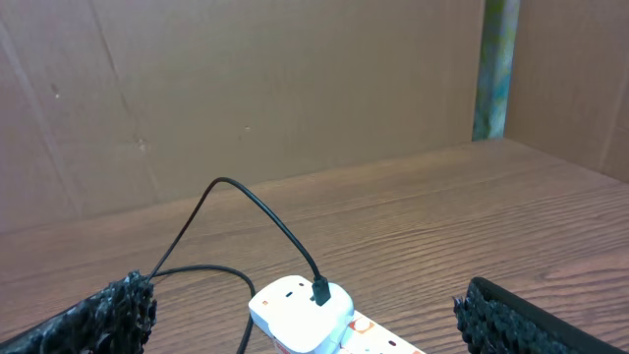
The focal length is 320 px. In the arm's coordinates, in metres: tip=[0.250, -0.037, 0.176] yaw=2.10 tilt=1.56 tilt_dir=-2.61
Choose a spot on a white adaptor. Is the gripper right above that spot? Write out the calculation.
White adaptor: pixel (305, 325)
Going straight down, the gripper lands: below the image
Offset right in the image ≈ -0.024 m
Offset up in the image ≈ 0.104 m
Image right, in the arm's axes = (cos(yaw), sin(yaw)) = (cos(2.10), sin(2.10)) = (-0.505, 0.863)
Image up, in the arm's axes = (-sin(yaw), cos(yaw)) = (-0.863, -0.505)
Move = offset right × image right + offset up × image up = -0.024 × (-0.505, 0.863) + 0.104 × (-0.863, -0.505) = (-0.078, -0.073) m
Goal = tip + move = (0.250, -0.037) + (-0.078, -0.073) = (0.172, -0.110) m
Length of the move = √((-0.078)² + (-0.073)²) = 0.107 m
Lined up (within 0.02 m)? 0.107 ≥ 0.02, so no
